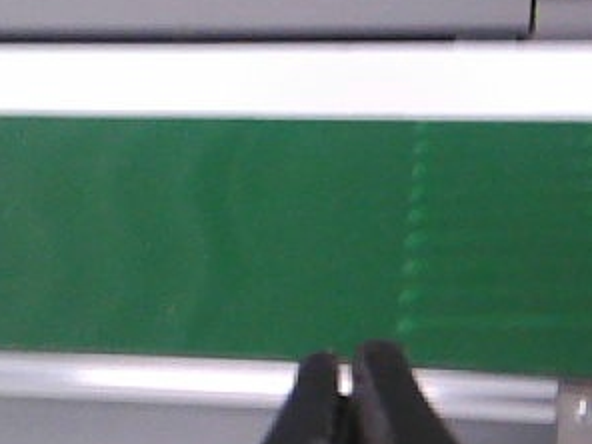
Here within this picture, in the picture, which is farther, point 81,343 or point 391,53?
point 391,53

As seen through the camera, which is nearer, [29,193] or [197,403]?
[197,403]

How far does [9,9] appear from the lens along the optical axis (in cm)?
65.0

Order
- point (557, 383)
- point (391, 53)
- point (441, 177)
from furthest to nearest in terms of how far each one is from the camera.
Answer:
point (391, 53) > point (441, 177) > point (557, 383)

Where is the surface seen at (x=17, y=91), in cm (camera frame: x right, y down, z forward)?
(-17.4, -8.2, 62.1)

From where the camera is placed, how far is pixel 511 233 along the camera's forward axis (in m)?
0.374

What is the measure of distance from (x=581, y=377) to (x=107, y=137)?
9.29 inches

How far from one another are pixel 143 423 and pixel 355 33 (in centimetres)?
30.4

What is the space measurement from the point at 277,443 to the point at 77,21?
594 millimetres

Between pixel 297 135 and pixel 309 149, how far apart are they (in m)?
0.012

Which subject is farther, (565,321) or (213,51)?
(213,51)

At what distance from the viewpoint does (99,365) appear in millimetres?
354

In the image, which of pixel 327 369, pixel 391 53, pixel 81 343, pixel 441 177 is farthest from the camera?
pixel 391 53

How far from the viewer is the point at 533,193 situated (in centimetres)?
39.0

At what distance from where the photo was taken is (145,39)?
0.650 meters

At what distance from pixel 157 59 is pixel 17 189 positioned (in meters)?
0.227

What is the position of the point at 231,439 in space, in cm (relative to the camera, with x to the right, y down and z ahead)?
(-2.6, 8.7, 40.5)

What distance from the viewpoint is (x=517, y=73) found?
0.581 metres

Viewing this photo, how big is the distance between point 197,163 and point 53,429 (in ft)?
0.408

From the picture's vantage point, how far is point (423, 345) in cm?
33.8

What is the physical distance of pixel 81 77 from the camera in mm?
628

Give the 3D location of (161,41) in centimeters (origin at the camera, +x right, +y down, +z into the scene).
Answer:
(-8.9, -12.0, 65.0)

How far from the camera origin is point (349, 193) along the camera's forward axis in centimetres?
40.2
